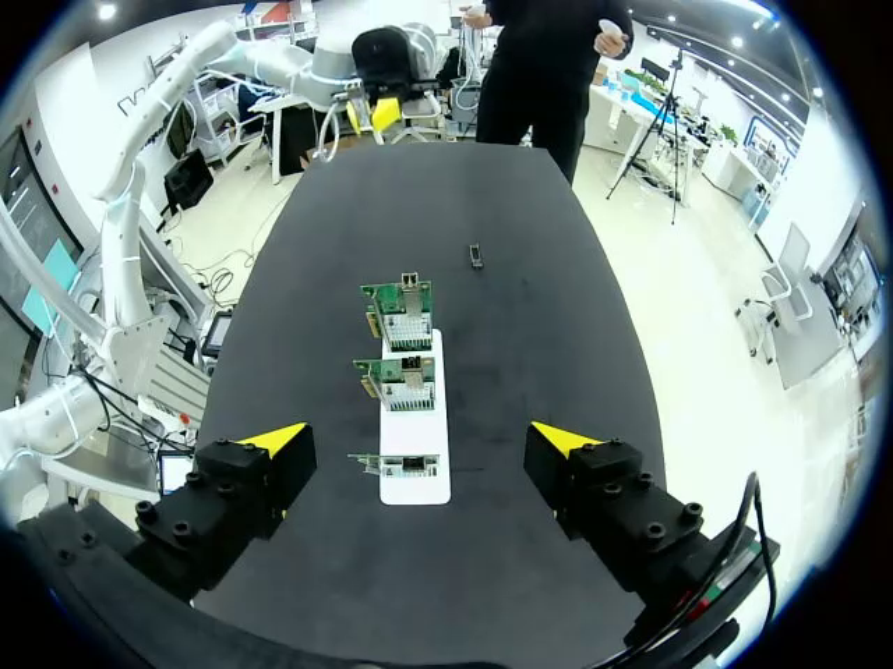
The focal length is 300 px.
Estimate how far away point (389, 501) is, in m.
0.294
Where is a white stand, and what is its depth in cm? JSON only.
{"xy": [410, 432], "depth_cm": 33.5}
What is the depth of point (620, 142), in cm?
239.3
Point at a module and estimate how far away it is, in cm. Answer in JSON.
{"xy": [398, 314], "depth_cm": 30.4}
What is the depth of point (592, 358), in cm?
37.2
